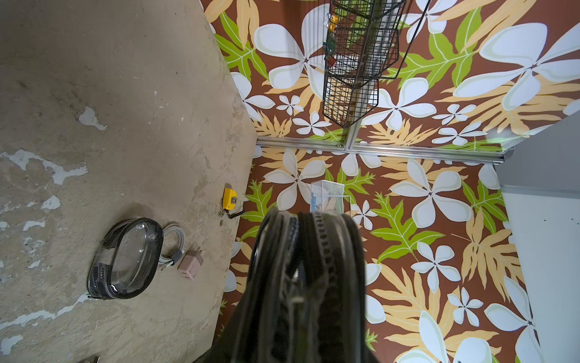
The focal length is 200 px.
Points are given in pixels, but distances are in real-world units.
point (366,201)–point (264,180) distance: 41.7 centimetres
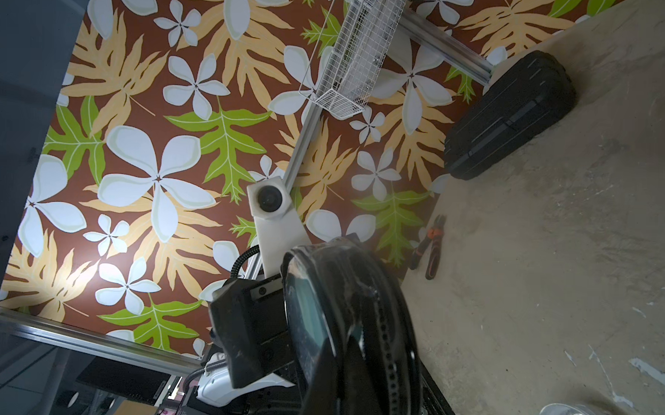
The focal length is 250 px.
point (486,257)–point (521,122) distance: 24.1 centimetres
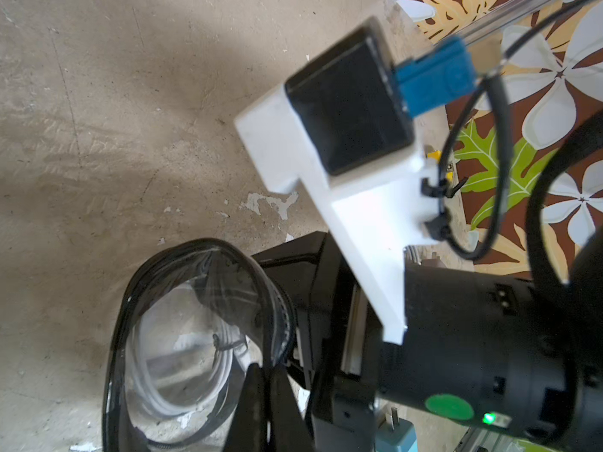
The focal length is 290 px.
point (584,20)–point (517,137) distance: 21.0 centimetres
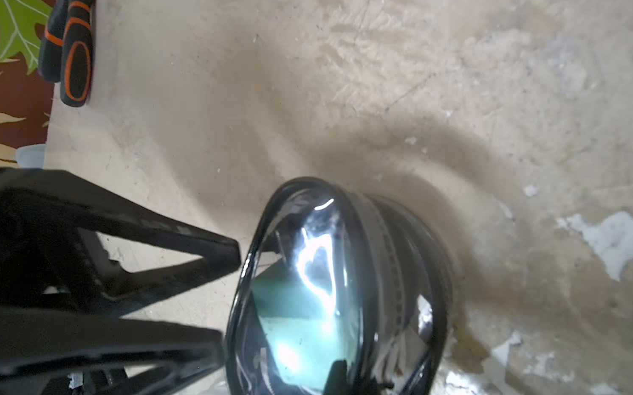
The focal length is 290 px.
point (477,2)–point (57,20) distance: 42.4 centimetres
